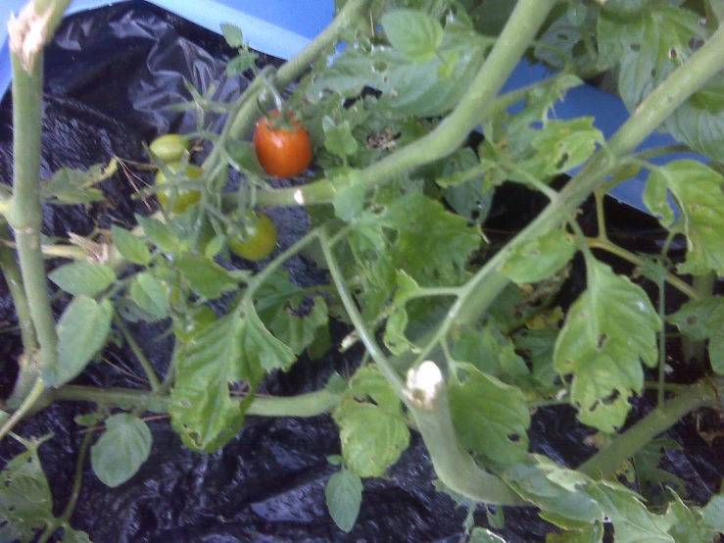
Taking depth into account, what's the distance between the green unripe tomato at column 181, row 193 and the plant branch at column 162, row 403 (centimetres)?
11.1 cm
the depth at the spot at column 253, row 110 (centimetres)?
40.2 cm
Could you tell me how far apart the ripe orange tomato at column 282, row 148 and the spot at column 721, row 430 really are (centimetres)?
28.7 cm
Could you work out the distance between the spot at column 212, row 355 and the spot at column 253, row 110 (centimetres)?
13.7 cm
